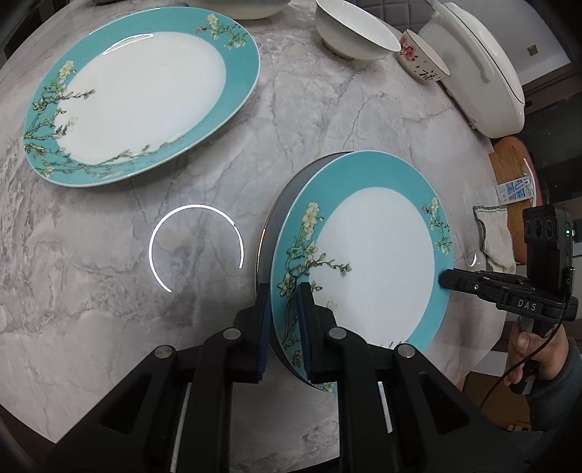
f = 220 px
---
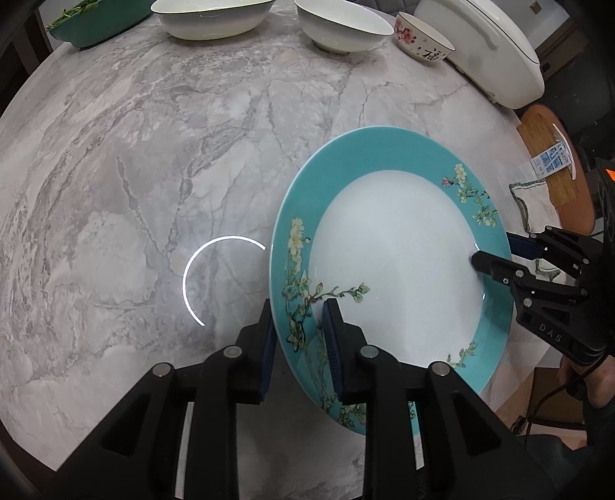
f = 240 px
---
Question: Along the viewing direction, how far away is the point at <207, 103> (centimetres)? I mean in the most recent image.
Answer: 16.8

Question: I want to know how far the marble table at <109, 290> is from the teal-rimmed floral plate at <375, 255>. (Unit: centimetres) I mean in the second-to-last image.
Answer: 19.4

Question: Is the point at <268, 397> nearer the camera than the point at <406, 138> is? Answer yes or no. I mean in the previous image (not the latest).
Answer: Yes.

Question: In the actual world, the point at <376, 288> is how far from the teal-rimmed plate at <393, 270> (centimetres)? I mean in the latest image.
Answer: 1.9

